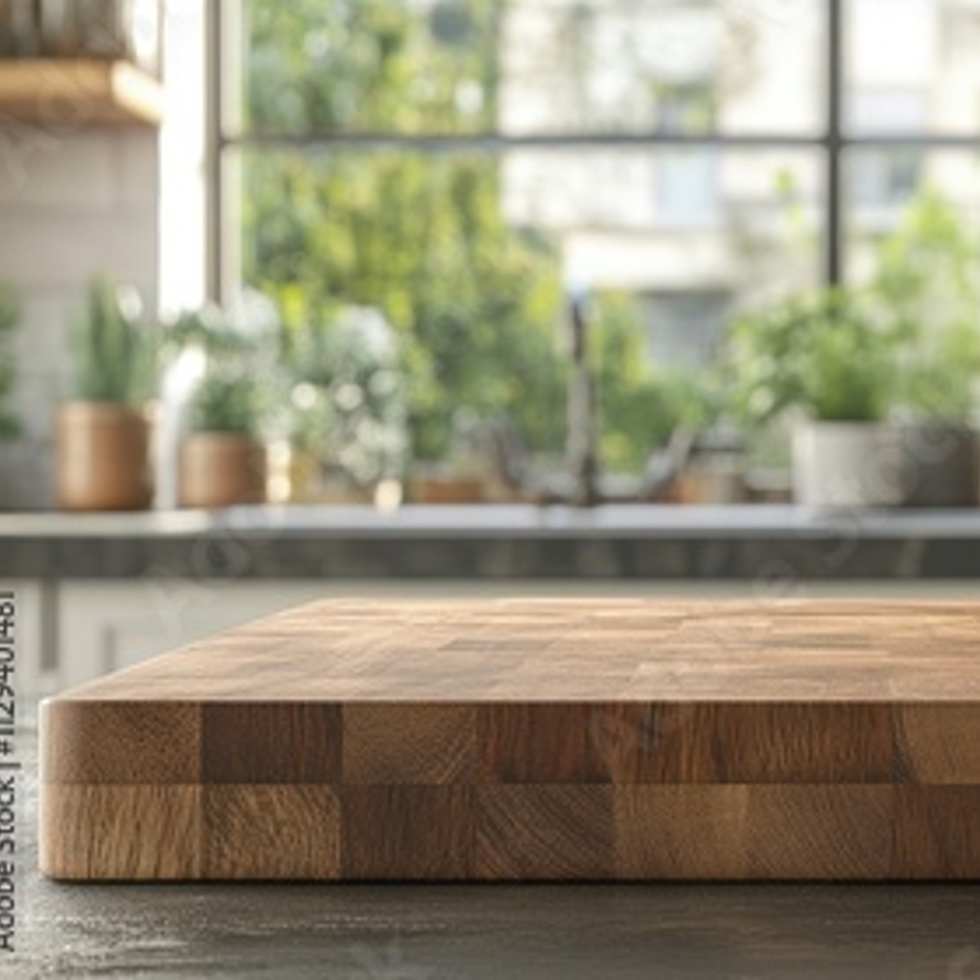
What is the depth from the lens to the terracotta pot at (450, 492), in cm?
345.9
